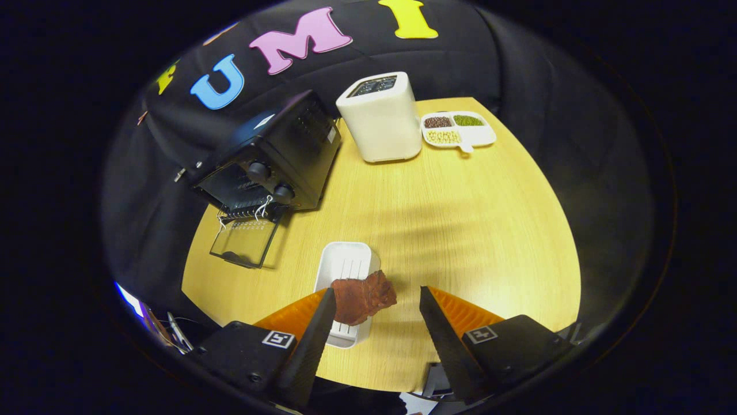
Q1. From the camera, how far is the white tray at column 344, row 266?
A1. It's roughly 25.9cm from the lens.

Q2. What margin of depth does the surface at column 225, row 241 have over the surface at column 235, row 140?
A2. It's 15.7cm deeper.

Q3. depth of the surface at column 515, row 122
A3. Its depth is about 56.1cm.

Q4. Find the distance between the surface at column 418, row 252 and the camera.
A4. 25.4cm, roughly.

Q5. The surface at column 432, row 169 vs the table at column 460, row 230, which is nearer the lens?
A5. the table at column 460, row 230

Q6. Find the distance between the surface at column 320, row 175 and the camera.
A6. The depth is 35.4cm.

